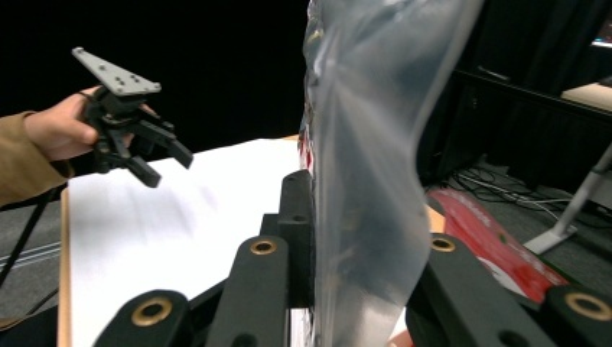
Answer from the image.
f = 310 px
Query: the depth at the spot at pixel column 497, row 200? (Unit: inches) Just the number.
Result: 70.6
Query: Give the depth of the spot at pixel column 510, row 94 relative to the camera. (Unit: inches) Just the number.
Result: 40.2
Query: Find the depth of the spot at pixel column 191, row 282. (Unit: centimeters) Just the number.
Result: 41.2
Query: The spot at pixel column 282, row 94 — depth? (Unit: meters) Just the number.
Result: 1.445
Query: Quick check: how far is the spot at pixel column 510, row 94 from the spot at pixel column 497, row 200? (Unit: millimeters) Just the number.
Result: 977
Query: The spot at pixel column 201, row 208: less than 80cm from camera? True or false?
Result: true
